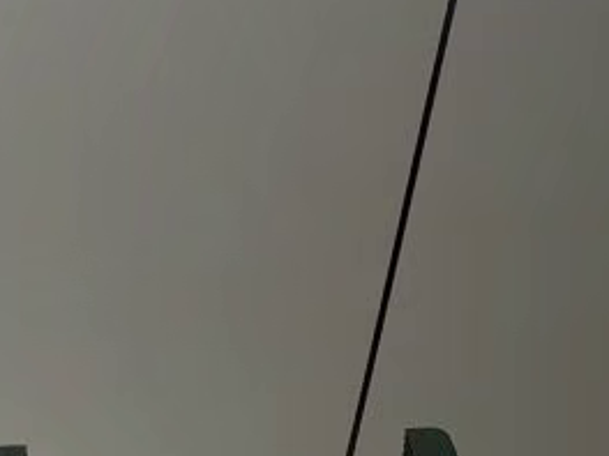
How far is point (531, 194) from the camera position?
1.644 ft

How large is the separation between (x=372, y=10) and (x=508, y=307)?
7.06 inches

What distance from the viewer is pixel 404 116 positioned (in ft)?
1.613

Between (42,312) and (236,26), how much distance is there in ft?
0.660

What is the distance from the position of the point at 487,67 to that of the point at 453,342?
0.153 metres

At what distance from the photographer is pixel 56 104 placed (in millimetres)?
491

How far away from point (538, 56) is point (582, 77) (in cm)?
2.5

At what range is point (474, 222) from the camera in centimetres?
50.6

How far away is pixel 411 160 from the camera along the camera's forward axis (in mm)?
498

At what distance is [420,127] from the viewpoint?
1.640 feet

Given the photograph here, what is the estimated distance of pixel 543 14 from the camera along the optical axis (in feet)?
1.560

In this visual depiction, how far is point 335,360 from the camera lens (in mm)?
529

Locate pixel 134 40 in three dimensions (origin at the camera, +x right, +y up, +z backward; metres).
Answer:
(-0.092, 0.102, -0.482)

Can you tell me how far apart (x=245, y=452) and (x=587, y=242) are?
227 mm

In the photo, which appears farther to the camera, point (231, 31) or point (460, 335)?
point (460, 335)

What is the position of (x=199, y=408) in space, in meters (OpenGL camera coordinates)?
(-0.063, -0.107, -0.538)

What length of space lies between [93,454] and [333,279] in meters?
0.184

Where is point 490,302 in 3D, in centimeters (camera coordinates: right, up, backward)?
(10.1, -4.1, -51.8)

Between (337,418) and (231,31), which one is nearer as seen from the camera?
(231,31)

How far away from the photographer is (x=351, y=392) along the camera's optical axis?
0.534 m

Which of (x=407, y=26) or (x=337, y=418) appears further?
(x=337, y=418)
